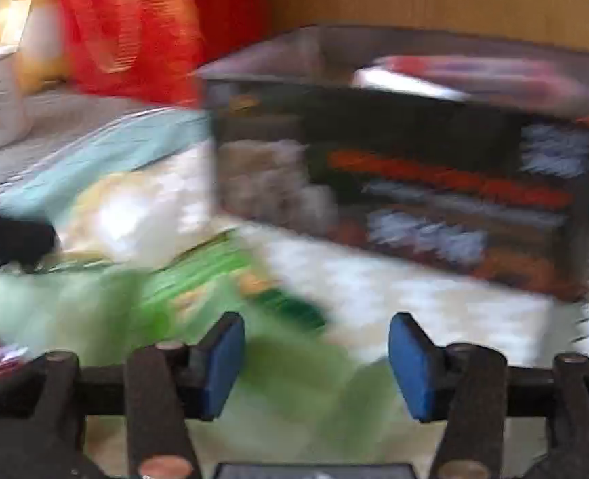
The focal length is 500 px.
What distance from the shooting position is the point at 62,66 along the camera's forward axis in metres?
0.525

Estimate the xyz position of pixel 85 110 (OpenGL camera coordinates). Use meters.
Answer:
(-0.208, 0.124, -0.462)

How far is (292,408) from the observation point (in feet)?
0.485

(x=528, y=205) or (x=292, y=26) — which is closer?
(x=528, y=205)

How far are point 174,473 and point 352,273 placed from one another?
0.177 m

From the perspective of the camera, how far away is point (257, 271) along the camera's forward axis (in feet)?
0.713

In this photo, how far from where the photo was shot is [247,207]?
0.885 ft

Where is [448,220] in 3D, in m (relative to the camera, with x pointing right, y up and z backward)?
(0.065, 0.008, -0.210)

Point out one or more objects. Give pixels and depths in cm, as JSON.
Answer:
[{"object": "black open-topped box", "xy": [415, 162], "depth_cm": 20.4}, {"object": "green snack packet", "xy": [190, 298], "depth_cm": 20.0}, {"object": "white packet", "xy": [136, 216], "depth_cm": 22.0}]

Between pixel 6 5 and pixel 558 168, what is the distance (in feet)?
1.921

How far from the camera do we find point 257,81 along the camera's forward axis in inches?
8.86

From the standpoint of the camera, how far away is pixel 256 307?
18.4 cm

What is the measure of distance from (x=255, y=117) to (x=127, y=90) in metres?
0.296

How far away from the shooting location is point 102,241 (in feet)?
0.747

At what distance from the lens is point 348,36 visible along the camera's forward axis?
0.312m

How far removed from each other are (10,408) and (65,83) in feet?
1.893

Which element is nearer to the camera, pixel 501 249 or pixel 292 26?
pixel 501 249

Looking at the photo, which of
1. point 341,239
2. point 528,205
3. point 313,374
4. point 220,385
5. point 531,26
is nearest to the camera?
point 220,385
